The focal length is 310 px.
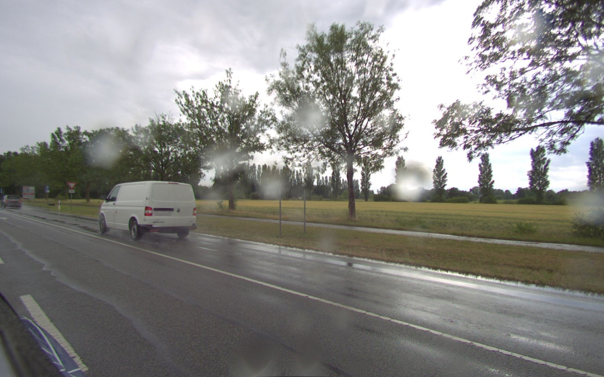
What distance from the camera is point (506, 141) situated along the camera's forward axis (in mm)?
14048

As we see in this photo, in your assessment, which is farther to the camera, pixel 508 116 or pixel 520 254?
pixel 508 116

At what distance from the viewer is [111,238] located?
10804mm

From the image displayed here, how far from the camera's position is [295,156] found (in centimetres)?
2032

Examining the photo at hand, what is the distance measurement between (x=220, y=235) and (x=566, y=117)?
14.4 meters

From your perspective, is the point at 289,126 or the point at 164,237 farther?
the point at 289,126

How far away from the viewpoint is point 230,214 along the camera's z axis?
1103 inches

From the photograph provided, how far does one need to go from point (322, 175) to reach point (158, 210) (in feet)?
45.5

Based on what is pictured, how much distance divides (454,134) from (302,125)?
32.0ft

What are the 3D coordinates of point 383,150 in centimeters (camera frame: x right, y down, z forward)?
(551, -228, 2015)

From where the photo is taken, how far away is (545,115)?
1245 cm

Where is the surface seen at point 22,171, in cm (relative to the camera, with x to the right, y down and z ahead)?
(-6113, -338, 6981)

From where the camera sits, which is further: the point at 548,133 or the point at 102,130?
the point at 102,130

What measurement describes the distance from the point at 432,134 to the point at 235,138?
1605 cm

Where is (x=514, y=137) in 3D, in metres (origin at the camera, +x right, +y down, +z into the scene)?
(9.43, -2.11, 13.65)

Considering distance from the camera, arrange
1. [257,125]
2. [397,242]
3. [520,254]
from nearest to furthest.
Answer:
[520,254]
[397,242]
[257,125]

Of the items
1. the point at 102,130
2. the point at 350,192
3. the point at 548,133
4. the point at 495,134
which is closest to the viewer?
the point at 495,134

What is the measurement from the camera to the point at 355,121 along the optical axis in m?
19.6

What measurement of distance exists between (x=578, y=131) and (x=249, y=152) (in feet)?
71.0

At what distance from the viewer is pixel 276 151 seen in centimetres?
2098

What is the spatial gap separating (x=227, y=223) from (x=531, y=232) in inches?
605

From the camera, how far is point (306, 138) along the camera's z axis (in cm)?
2094

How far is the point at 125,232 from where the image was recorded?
10.5 m
